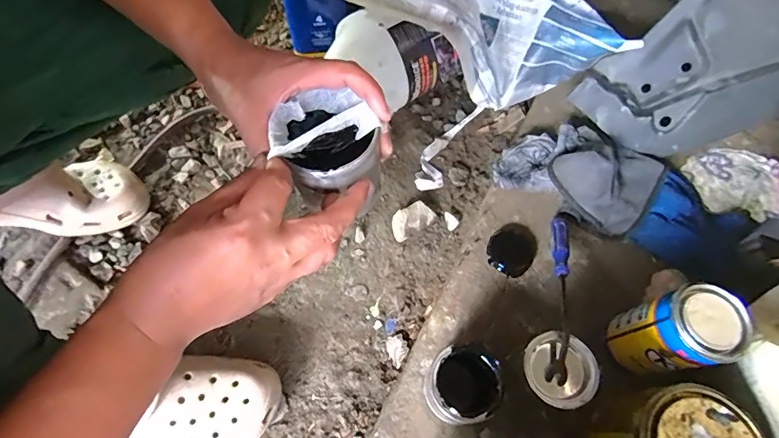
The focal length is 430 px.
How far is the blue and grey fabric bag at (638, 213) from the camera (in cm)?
56.6
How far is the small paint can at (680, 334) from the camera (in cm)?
44.6
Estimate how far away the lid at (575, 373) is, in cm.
44.0
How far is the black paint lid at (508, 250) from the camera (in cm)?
55.9
